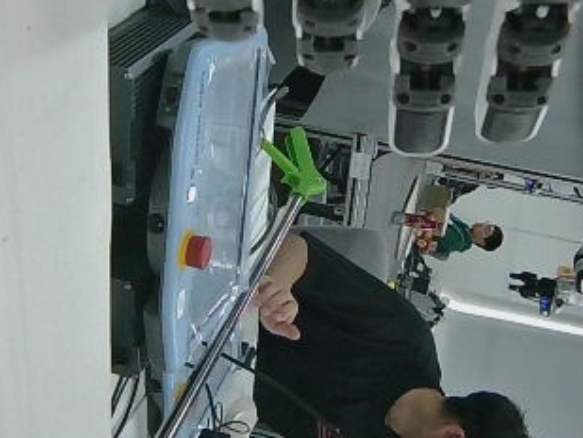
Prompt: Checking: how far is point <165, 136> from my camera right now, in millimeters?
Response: ~715 mm

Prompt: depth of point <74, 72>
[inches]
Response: ~21.3 in

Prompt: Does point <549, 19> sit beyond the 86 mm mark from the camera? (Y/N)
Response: Y

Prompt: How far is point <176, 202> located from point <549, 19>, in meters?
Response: ~0.556 m

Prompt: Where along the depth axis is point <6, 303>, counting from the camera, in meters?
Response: ~0.528 m

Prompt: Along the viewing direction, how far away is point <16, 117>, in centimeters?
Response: ~49.2 cm

